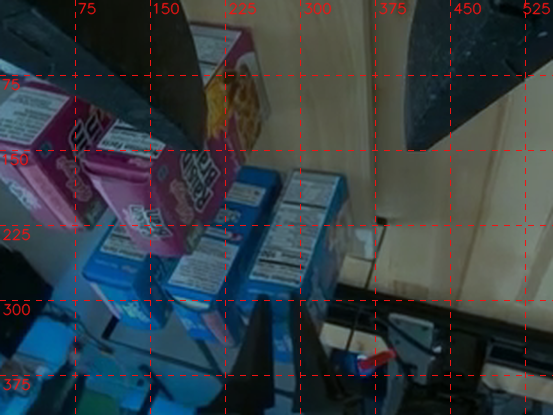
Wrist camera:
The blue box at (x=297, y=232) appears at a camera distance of forty-one centimetres.
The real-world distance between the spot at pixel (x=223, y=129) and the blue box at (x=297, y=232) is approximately ten centimetres.
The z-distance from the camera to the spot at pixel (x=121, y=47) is eight centimetres.
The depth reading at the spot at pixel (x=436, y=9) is eight centimetres.
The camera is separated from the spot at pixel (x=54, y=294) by three hundred sixty-nine centimetres.
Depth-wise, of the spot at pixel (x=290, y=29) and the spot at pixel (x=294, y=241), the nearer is the spot at pixel (x=290, y=29).
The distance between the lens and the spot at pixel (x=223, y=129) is thirty-five centimetres.
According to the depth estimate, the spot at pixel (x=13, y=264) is three hundred twenty-six centimetres from the camera.
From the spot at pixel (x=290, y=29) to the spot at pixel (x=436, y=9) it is twenty-seven centimetres.
